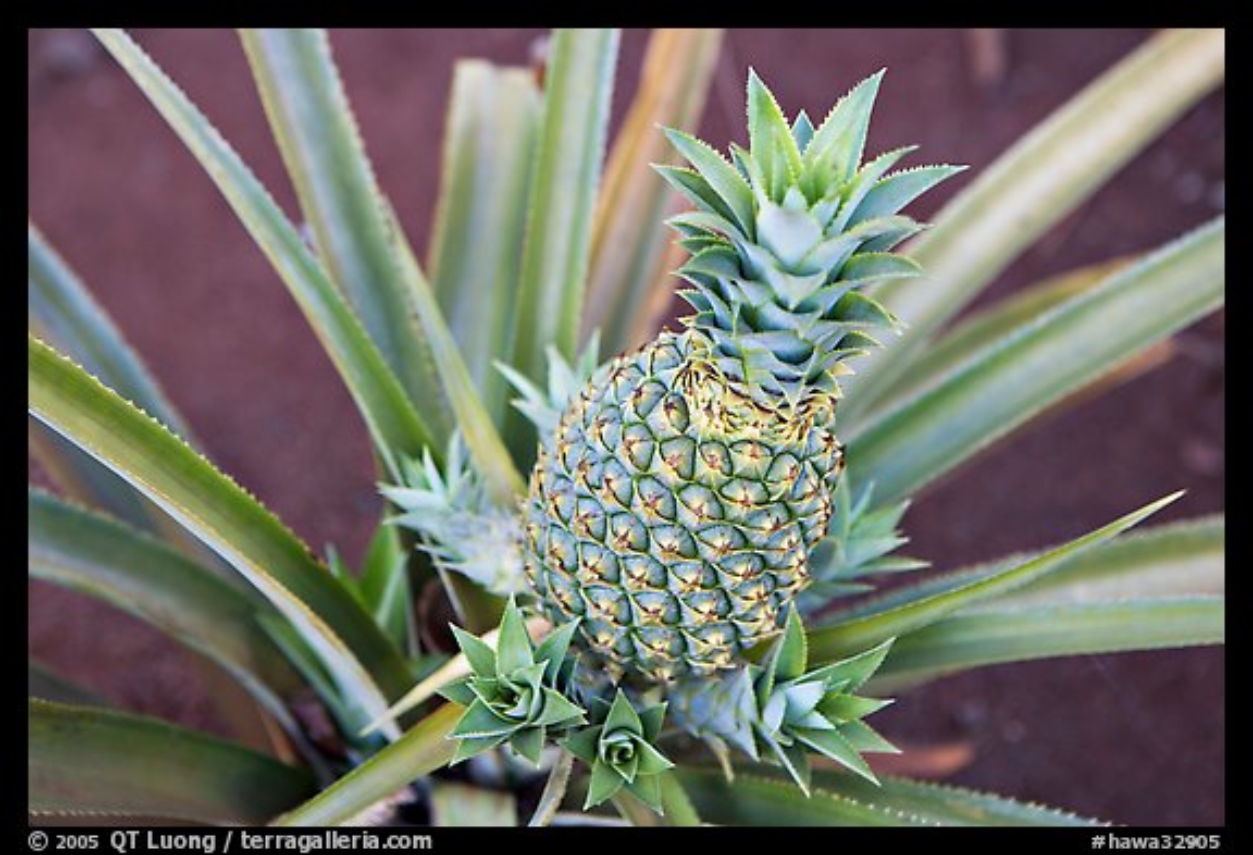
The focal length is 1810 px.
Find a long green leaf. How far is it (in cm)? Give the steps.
Pixel: (286, 262)
Endpoints: (120, 31), (438, 457)
Apparent size = √((438 - 120)² + (457 - 31)²) = 532 px
Real size ≈ 25.0 cm
Depth = focal length × real size / apparent size = 1810 × 25.0 / 532 = 85.1 cm
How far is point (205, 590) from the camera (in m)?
0.907
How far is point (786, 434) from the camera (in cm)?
74.6
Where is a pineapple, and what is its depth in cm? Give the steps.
Pixel: (723, 403)
Endpoints: (614, 677), (871, 77)
Apparent size = √((871 - 614)² + (677 - 77)²) = 653 px
Real size ≈ 27.2 cm
Depth = focal length × real size / apparent size = 1810 × 27.2 / 653 = 75.4 cm
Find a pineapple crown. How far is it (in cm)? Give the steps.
Pixel: (792, 240)
Endpoints: (762, 401), (853, 88)
Apparent size = √((853 - 762)² + (401 - 88)²) = 326 px
Real size ≈ 13.1 cm
Depth = focal length × real size / apparent size = 1810 × 13.1 / 326 = 72.7 cm
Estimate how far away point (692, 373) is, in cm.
75.1
